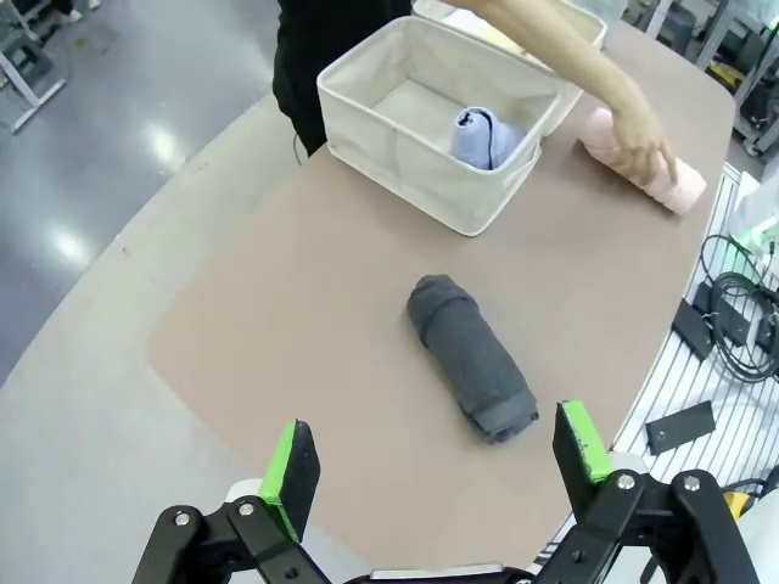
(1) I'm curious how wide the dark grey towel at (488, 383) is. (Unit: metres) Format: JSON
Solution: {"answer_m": 0.070}
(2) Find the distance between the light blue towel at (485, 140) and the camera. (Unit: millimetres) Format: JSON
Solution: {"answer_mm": 487}
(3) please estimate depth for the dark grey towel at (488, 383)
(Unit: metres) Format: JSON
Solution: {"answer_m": 0.462}
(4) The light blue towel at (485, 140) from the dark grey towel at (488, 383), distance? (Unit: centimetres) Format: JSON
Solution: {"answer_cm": 27.8}
